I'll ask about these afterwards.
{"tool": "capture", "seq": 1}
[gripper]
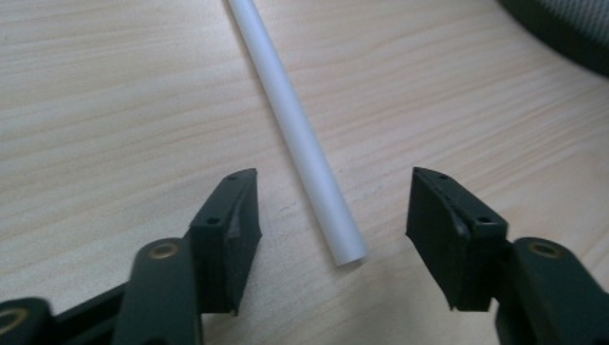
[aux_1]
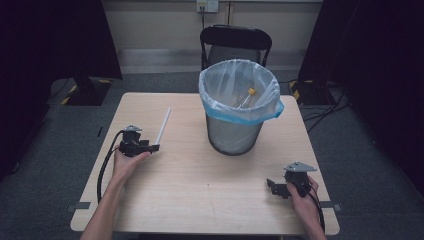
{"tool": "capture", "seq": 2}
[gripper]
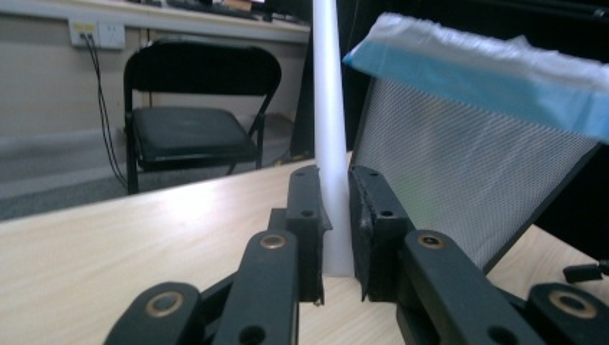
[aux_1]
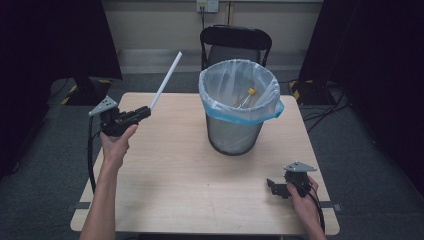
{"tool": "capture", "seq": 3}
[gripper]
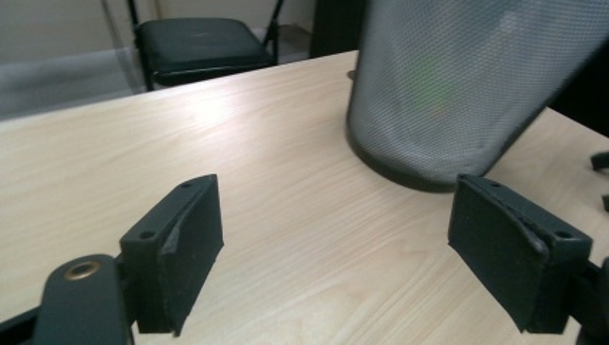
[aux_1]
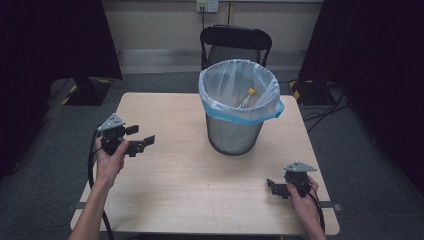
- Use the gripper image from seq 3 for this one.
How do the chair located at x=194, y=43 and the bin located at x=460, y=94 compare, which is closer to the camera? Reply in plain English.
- It looks like the bin is nearer.
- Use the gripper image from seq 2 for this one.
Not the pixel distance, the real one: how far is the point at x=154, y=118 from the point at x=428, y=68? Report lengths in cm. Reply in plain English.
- Somewhere around 110.4 centimetres.
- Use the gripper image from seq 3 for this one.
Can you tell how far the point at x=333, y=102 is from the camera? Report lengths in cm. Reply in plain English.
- About 45.2 centimetres.
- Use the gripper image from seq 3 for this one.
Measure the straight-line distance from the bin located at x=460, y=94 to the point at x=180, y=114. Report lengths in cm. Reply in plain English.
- 31.3 centimetres
